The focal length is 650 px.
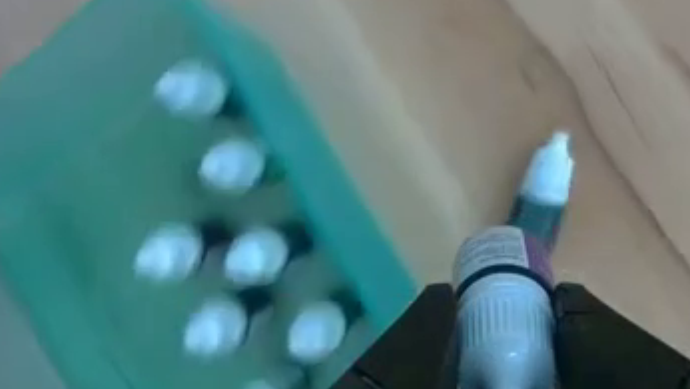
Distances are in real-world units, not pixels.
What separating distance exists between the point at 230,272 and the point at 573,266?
0.414ft

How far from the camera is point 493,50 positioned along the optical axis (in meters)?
0.241

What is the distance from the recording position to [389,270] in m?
0.261

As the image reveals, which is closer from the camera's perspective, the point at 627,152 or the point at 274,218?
the point at 627,152

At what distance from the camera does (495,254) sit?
0.365 feet

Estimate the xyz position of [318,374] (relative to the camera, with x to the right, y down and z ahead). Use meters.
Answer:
(-0.010, 0.075, 0.275)

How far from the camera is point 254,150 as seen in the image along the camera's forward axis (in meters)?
0.241

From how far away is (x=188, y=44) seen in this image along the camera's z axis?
0.283 meters

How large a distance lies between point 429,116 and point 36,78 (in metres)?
0.177

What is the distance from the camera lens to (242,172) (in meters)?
0.236

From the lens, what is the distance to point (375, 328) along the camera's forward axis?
26.4 centimetres

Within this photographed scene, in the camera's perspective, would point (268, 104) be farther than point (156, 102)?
No

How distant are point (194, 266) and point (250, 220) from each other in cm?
3.4

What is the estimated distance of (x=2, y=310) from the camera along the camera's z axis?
325 millimetres

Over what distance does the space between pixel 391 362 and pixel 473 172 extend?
0.180 m

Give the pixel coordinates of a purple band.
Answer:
(509, 270)

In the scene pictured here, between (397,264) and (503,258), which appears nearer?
(503,258)

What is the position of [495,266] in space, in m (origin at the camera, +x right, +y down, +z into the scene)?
(0.026, 0.012, 0.108)
